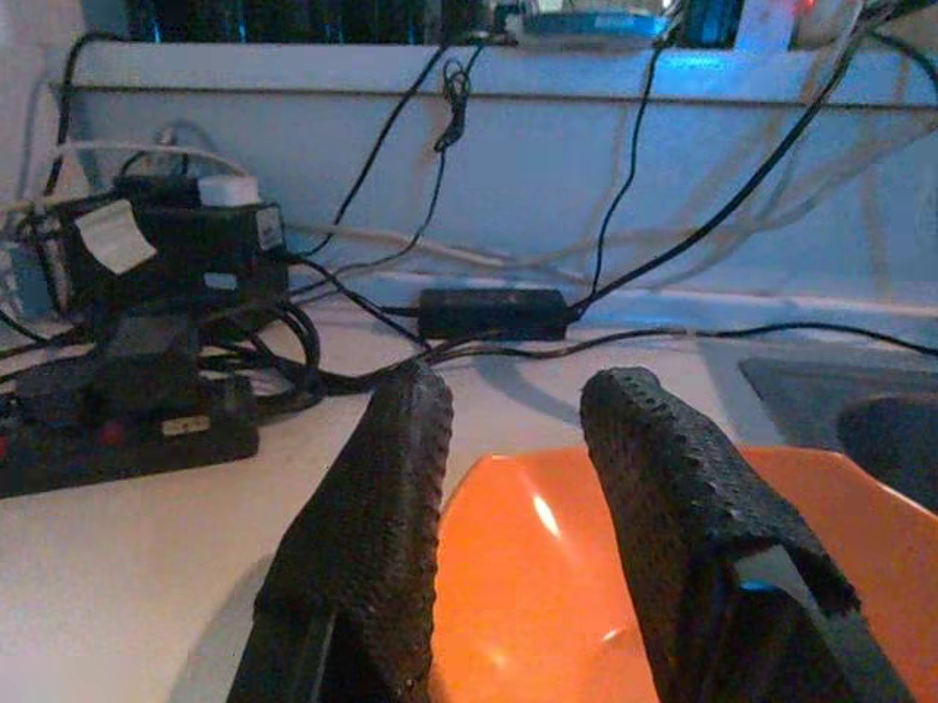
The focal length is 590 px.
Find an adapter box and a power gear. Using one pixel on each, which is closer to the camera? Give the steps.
Adapter box: at (490, 311), depth ≈ 51.0 cm
Power gear: at (109, 233), depth ≈ 44.7 cm
Compare the depths: 44.7 < 51.0
Closer: power gear
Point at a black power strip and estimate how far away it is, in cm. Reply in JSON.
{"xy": [125, 419], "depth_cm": 33.1}
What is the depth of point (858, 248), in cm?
50.8
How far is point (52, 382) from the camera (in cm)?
32.8
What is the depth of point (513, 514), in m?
0.218
